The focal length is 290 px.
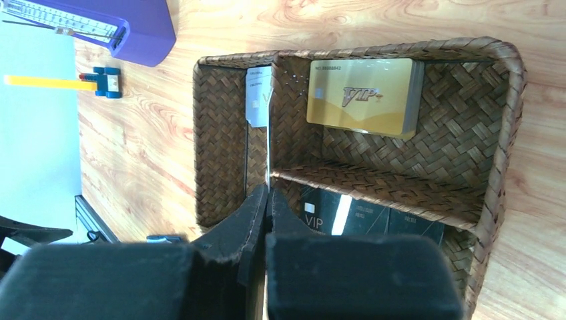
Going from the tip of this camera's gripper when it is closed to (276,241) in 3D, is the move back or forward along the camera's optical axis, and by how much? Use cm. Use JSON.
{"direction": "back", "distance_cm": 11.5}

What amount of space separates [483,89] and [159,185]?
0.51 meters

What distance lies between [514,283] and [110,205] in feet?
2.65

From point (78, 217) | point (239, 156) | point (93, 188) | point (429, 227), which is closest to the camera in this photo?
point (429, 227)

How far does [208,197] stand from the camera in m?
0.33

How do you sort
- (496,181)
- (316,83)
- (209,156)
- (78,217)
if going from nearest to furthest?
1. (496,181)
2. (316,83)
3. (209,156)
4. (78,217)

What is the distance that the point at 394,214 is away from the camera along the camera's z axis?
8.76 inches

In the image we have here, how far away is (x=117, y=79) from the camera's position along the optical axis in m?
0.57

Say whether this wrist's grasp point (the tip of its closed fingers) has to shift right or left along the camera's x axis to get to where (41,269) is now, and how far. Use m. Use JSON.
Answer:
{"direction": "left", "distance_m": 0.021}

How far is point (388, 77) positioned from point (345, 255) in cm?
20.2

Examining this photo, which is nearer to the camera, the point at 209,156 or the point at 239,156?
the point at 209,156

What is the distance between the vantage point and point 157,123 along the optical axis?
0.51 metres

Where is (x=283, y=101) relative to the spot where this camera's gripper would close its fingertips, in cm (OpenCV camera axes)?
(0.9, -6.5, 8.6)

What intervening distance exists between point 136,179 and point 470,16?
61.3 centimetres

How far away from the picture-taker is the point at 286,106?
239 millimetres

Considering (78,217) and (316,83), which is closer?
(316,83)

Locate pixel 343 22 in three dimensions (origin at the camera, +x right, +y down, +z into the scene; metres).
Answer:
(0.058, -0.124, 0.260)

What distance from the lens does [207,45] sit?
0.39m

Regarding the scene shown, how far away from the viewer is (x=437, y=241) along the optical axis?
0.21m

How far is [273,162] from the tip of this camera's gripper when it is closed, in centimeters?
9.3

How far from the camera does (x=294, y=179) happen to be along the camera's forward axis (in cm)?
22.0

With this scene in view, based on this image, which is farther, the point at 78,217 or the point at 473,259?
the point at 78,217

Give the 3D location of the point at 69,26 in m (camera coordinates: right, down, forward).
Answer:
(-0.282, -0.177, 0.380)

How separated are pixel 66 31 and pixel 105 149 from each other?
0.39m

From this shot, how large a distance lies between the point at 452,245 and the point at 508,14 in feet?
0.55

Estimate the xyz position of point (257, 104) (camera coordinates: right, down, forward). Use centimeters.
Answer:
(-2.5, -6.1, 32.4)

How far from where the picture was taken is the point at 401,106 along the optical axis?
0.20 metres
